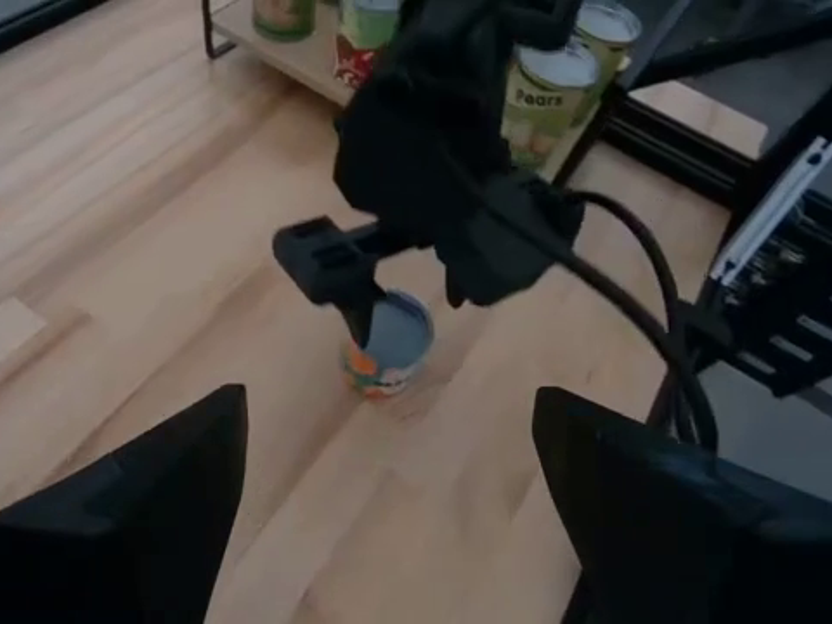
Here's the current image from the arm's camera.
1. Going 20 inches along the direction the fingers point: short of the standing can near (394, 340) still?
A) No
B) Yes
A)
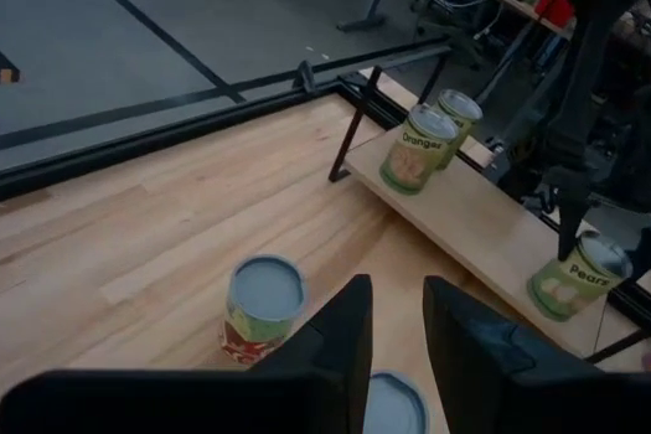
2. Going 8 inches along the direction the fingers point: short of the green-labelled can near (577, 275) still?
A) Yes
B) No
A)
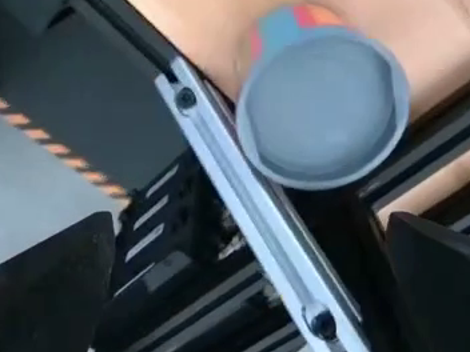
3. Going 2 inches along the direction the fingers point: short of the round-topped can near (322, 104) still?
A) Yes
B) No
A)
